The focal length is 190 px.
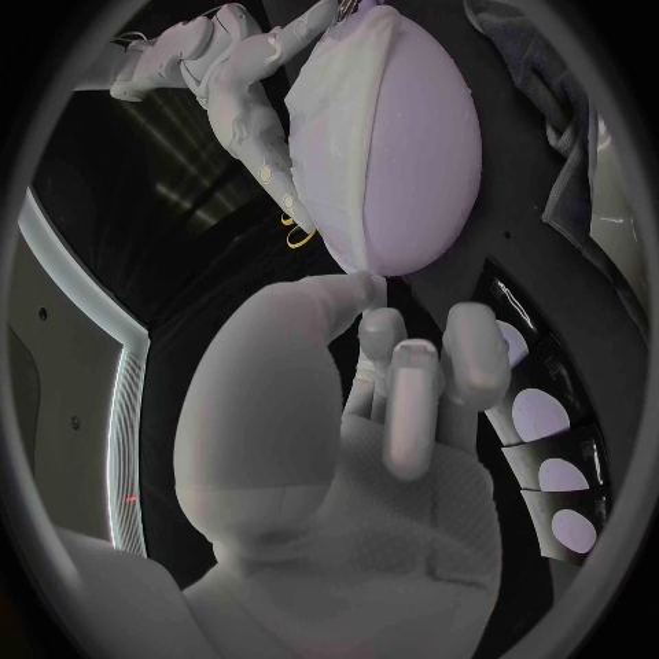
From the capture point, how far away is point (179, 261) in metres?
0.994

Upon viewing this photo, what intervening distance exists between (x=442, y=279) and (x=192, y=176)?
1.238m

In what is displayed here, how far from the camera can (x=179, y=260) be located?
0.989 m

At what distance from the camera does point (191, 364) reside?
2.847 feet

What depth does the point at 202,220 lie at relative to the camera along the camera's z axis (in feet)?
3.050

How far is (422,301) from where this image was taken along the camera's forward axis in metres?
0.298

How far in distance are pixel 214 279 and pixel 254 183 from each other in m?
0.548

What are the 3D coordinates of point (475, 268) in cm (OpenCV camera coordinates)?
(16.0, -5.5, 16.6)

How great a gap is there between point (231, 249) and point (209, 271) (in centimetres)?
19.3

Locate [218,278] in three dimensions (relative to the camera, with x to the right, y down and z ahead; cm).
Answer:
(-71.9, -27.0, 104.6)

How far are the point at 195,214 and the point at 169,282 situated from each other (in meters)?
0.476

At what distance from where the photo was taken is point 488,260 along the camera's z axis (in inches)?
5.63

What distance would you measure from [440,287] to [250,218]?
47.59 inches

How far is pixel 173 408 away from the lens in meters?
0.796

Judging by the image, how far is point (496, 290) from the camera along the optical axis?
145 millimetres

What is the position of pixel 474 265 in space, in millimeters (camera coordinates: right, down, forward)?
(158, -58, 166)

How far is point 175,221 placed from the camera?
2.717 feet

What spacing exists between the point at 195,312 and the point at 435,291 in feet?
4.205
